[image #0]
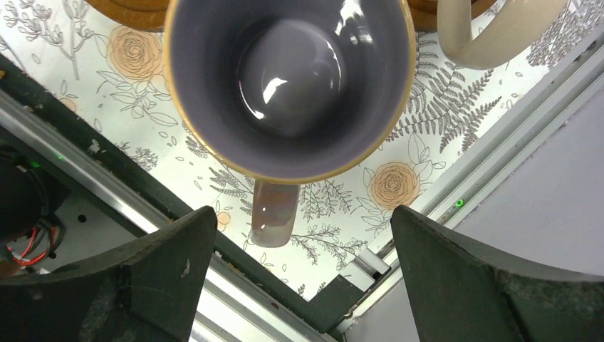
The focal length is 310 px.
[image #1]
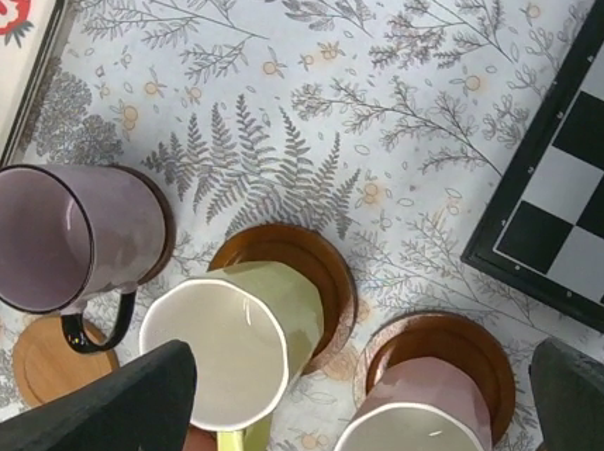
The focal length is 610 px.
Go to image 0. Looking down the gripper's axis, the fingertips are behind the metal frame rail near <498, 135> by 0.110 m.
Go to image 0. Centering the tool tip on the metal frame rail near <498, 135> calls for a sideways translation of 0.165 m right.
